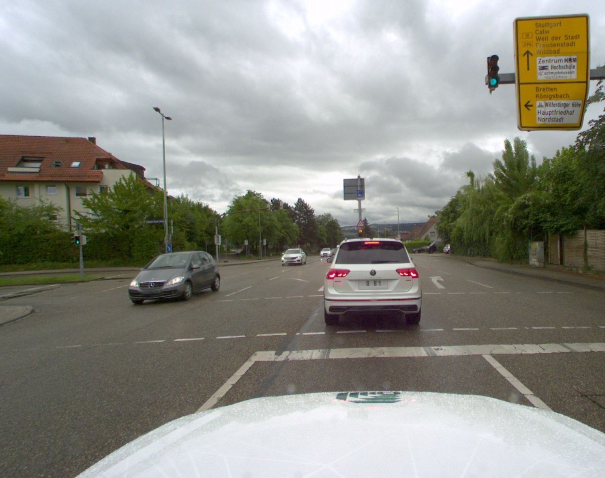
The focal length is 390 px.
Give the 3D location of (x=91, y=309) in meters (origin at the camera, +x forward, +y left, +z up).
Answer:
(13.37, 6.36, -2.16)

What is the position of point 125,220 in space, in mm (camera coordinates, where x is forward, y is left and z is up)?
(37718, 15165, 1571)

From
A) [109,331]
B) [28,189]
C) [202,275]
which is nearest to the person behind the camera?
[109,331]

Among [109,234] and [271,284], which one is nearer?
[271,284]

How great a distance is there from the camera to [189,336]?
741cm

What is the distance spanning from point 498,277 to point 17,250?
39.8m

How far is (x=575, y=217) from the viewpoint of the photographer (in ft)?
55.9

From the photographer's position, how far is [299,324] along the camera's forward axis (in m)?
7.81

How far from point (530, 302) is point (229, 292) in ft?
32.4

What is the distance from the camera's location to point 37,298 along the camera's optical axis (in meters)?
19.7

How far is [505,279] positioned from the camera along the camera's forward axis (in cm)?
1536

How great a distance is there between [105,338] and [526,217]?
21.0 metres

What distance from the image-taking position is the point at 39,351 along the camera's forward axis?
7193 mm

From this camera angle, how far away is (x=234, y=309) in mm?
10561

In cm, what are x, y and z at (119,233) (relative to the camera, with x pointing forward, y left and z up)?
(3886, 1614, 45)

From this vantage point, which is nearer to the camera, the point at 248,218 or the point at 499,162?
the point at 499,162

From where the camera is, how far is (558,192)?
17544 mm

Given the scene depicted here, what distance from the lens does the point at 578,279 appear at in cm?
1367

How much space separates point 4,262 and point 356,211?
31.1 metres

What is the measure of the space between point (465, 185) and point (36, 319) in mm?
37720

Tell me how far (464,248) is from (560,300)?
3442cm

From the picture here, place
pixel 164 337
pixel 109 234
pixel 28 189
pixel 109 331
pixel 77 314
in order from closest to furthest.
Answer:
pixel 164 337 < pixel 109 331 < pixel 77 314 < pixel 109 234 < pixel 28 189

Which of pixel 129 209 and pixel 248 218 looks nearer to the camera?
pixel 129 209
